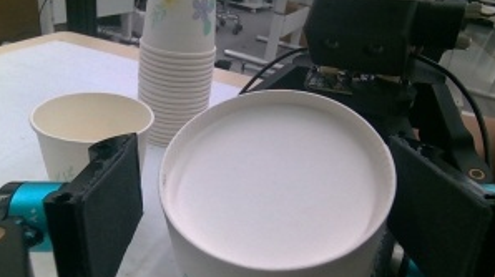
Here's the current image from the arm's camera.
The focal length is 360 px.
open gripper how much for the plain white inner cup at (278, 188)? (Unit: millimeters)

It measures about 48 millimeters.

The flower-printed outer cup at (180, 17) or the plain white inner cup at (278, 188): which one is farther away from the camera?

The flower-printed outer cup lies farther out.

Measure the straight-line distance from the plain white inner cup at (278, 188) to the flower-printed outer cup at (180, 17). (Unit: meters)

Straight line: 0.258 meters.

